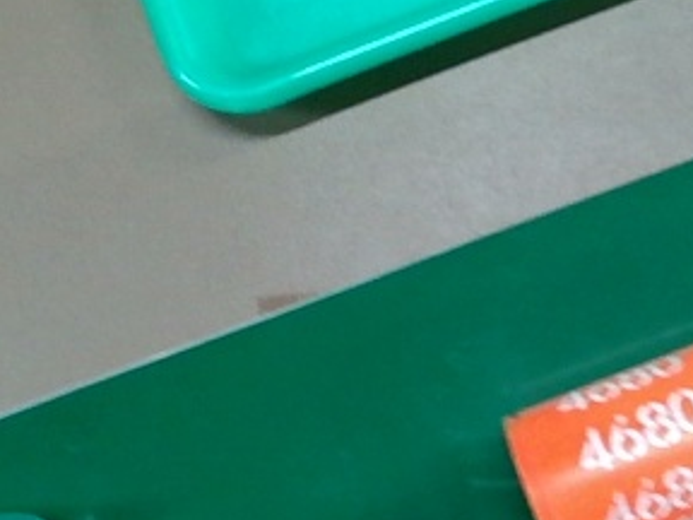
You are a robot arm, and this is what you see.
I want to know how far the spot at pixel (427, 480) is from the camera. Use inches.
It's 10.8in away.
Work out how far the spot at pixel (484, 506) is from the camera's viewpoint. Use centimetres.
Estimated at 27.1cm.
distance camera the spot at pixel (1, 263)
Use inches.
It's about 15.1in away.
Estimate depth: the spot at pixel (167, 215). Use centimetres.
It's about 37.1cm away.
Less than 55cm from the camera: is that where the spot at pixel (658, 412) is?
yes
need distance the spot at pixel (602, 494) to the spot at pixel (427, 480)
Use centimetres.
About 6.1cm.
